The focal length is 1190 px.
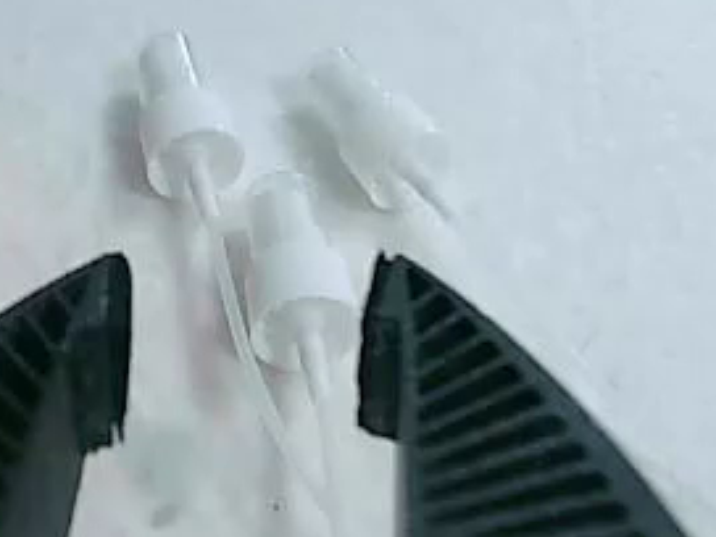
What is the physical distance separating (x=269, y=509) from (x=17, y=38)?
0.512 feet

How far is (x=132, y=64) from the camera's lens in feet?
1.04

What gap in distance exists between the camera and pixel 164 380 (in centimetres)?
25.3

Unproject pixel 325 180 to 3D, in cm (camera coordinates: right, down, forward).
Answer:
(-0.8, -2.2, 30.0)

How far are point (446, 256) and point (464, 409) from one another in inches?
7.08

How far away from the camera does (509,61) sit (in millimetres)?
342

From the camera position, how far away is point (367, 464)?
0.25 metres

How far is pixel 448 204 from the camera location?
0.30 meters

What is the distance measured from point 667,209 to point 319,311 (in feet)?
0.34

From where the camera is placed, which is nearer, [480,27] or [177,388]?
[177,388]

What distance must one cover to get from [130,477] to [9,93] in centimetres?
11.9

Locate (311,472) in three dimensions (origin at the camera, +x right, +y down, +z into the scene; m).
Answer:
(-0.010, 0.040, 0.245)

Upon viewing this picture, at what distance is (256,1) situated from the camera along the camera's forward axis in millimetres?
345

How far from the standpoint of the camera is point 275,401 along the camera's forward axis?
254 millimetres

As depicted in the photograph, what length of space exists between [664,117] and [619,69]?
0.02 meters

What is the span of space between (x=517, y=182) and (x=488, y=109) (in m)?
0.03

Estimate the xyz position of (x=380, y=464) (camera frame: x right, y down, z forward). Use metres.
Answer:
(0.004, 0.038, 0.248)

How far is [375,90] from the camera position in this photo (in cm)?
30.1

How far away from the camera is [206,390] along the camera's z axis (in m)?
0.25
